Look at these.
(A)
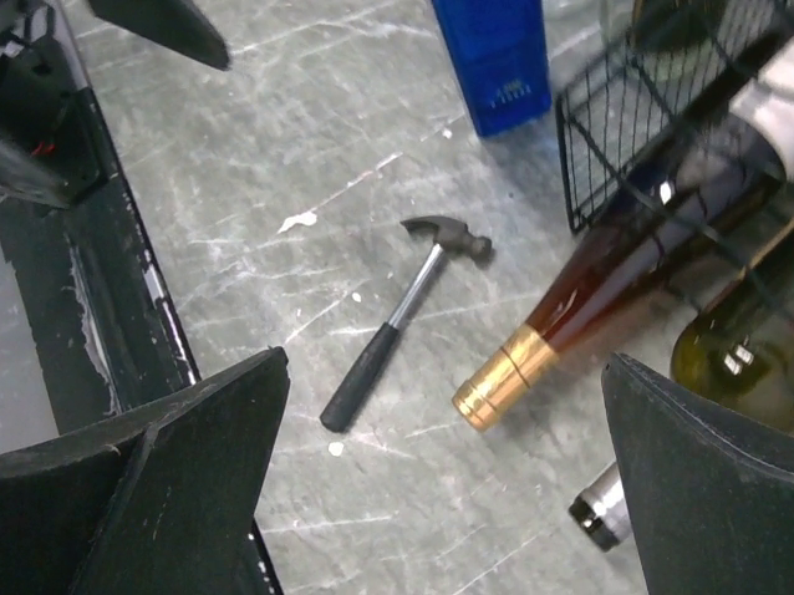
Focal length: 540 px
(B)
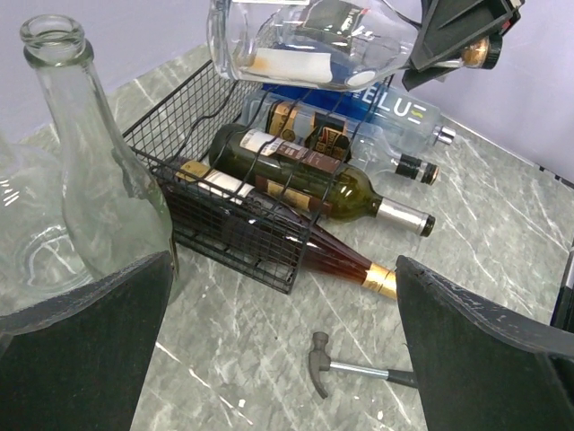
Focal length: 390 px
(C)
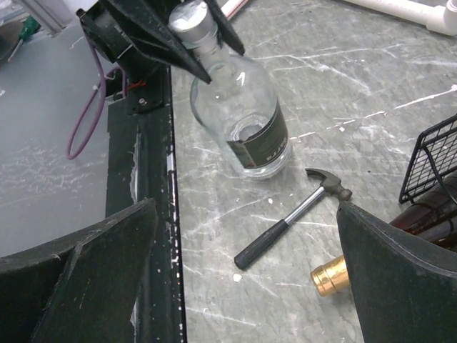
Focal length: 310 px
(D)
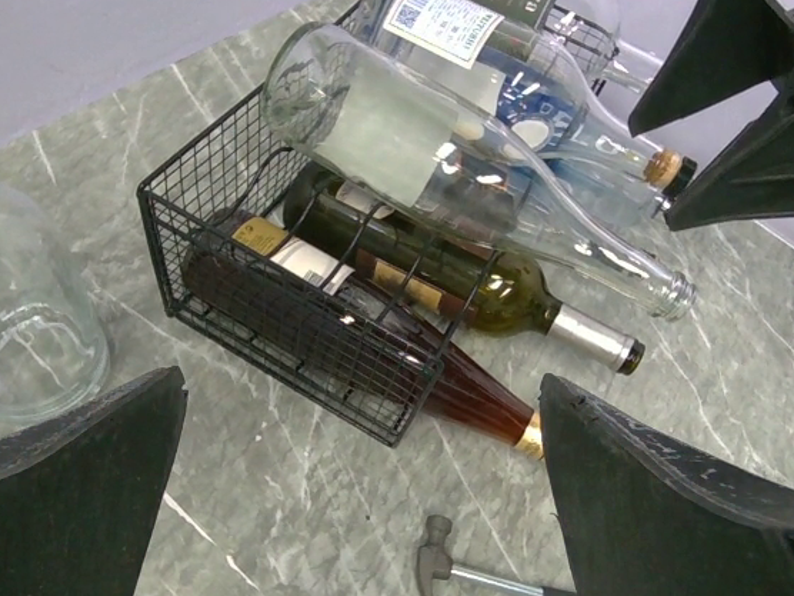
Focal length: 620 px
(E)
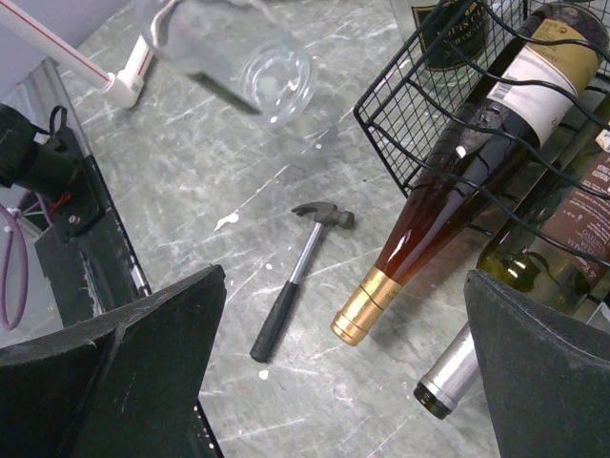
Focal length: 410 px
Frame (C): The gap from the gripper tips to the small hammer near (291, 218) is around 248 millimetres.
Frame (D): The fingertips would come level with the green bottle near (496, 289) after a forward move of 222 millimetres.
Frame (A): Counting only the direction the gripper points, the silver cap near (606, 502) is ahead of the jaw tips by 9 millimetres.
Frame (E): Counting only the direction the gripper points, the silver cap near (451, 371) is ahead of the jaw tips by 23 millimetres.
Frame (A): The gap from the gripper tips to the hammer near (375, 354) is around 224 millimetres.
